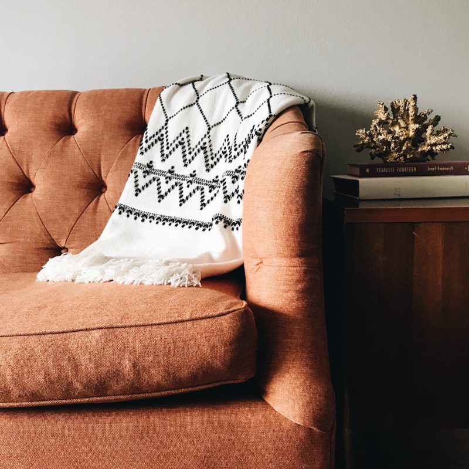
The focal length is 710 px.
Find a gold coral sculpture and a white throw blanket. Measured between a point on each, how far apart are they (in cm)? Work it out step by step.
Gold coral sculpture: at (404, 134), depth ≈ 124.8 cm
White throw blanket: at (182, 188), depth ≈ 128.0 cm
Difference across the image ≈ 40.4 cm
Depth difference = 128.0 - 124.8 = 3.2 cm
Straight-line distance = sqrt(difference across the image^2 + depth difference^2) = sqrt(40.4^2 + 3.2^2) = 40.5 cm
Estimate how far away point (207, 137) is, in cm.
130.5
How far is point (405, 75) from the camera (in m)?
1.443
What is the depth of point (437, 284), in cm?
111.0
